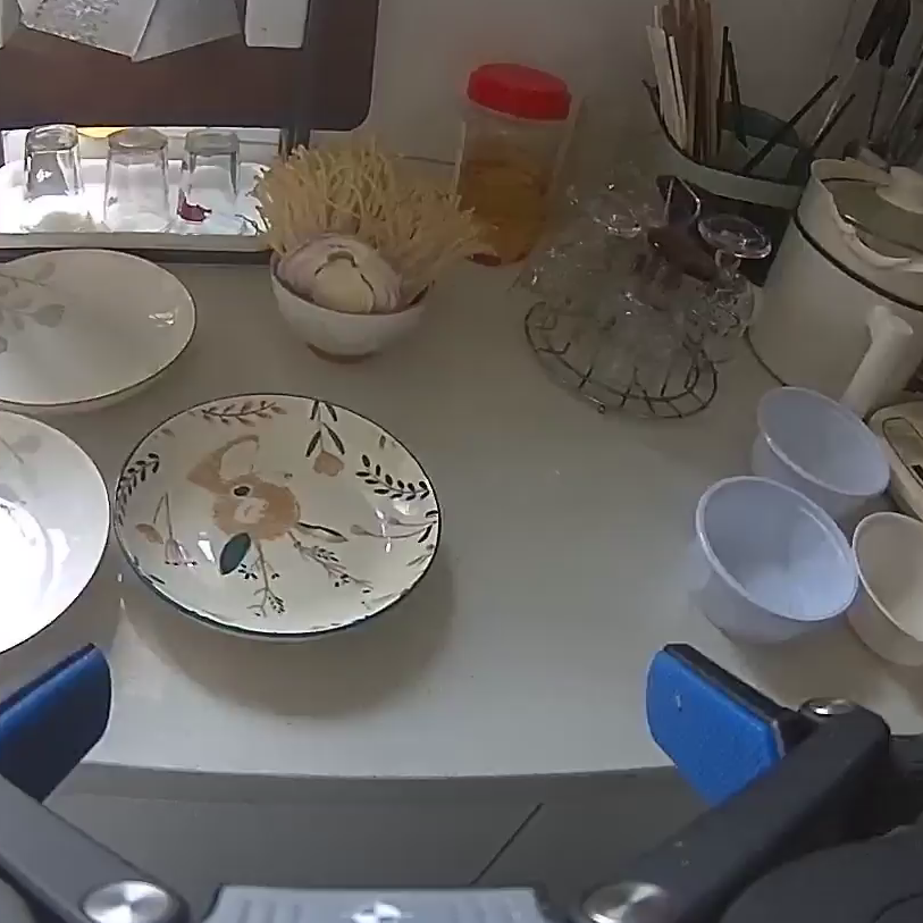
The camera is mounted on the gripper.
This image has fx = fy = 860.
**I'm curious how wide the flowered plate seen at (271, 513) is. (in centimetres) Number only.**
18.6

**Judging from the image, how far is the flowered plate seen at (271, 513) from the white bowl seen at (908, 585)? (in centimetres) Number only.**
45.5

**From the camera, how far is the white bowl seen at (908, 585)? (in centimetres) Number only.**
53.3

